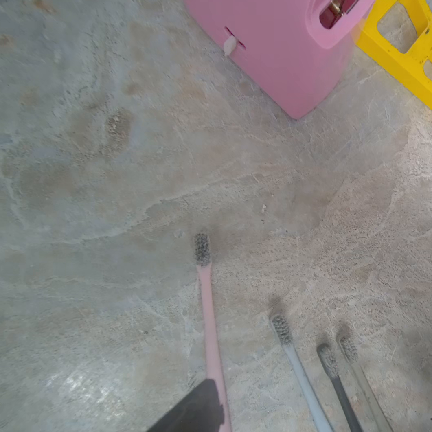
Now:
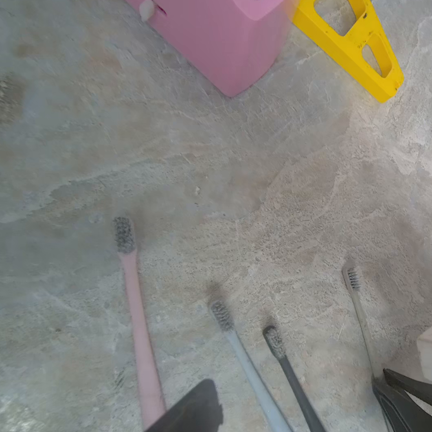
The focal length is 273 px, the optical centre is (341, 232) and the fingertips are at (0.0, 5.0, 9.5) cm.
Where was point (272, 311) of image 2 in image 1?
[327, 327]
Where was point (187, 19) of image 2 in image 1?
[264, 51]
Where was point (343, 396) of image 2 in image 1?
[394, 421]
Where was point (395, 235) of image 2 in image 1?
out of view
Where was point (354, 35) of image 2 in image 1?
[415, 51]
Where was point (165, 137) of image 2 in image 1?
[238, 158]
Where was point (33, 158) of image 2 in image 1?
[135, 180]
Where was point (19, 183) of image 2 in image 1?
[123, 202]
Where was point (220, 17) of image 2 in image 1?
[295, 48]
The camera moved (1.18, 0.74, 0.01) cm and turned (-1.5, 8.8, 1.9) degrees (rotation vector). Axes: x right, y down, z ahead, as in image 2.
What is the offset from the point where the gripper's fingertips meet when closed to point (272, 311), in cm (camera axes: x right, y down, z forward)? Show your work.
Match in image 1: (327, 327)
Lens distortion: small
With the camera's turn undone = (327, 327) rotated by (1.5, -8.8, -1.9) degrees = (288, 322)
Shift in x = 288 − 272 = 16 px
Pixels from centre = 288 − 341 = -53 px
Depth = (focal length × move right − pixels from centre × move ahead) / shift = (273 × 1.18 − (-53) × 0.01) / 16 = (322.14 − (-0.53)) / 16 = 322.67 / 16 = 20.2 cm
Right of the camera ≈ -5.1 cm
Down from the camera ≈ 5.4 cm
Offset = (right, down, depth) − fingertips = (-5.1, 5.4, 20.2) − (0.0, 5.0, 9.5) = (-5.1, 0.4, 10.7) cm
Would the fingertips close on that exact spot? no
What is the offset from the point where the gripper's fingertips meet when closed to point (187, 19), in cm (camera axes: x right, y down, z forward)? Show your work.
Match in image 1: (264, 51)
Lens distortion: small
With the camera's turn undone = (264, 51) rotated by (1.5, -8.8, -1.9) degrees = (208, 33)
Shift in x = 208 − 187 = 21 px
Pixels from centre = 208 − 341 = -133 px
Depth = (focal length × move right − pixels from centre × move ahead) / shift = (273 × 1.18 − (-133) × 0.01) / 21 = (322.14 − (-1.33)) / 21 = 323.47 / 21 = 15.4 cm
Right of the camera ≈ -8.7 cm
Down from the camera ≈ -11.3 cm
Offset = (right, down, depth) − fingertips = (-8.7, -11.3, 15.4) − (0.0, 5.0, 9.5) = (-8.7, -16.3, 5.9) cm
Would the fingertips close on that exact spot? no
